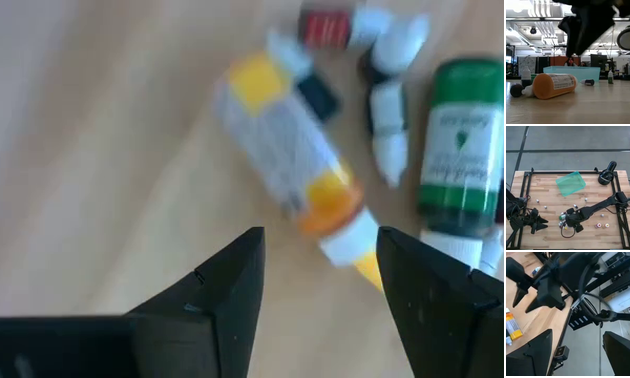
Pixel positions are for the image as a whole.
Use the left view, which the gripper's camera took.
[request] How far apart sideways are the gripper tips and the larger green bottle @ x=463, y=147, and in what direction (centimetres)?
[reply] Roughly 6.2 cm right.
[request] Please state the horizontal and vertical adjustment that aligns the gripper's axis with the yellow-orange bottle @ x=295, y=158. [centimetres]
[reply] Just 1.1 cm left and 1.9 cm up.
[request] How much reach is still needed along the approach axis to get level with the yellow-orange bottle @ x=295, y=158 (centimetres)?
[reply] 3.8 cm from the fingertips.
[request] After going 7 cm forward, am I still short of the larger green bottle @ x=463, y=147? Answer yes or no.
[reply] no
